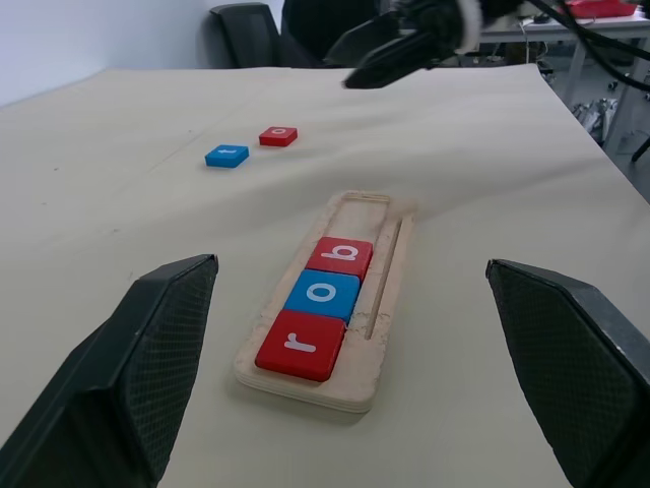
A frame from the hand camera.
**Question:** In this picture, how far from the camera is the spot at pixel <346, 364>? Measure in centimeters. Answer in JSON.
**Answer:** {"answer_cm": 17}

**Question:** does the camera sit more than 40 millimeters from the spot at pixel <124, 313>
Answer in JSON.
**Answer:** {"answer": true}

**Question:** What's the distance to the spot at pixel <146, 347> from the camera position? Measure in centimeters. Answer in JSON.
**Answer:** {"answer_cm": 6}

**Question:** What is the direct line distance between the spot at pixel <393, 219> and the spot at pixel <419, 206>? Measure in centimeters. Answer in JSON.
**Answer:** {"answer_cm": 3}

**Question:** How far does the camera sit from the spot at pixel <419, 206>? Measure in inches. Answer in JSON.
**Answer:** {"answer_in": 12}

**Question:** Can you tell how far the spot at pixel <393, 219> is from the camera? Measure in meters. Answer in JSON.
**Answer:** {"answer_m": 0.28}

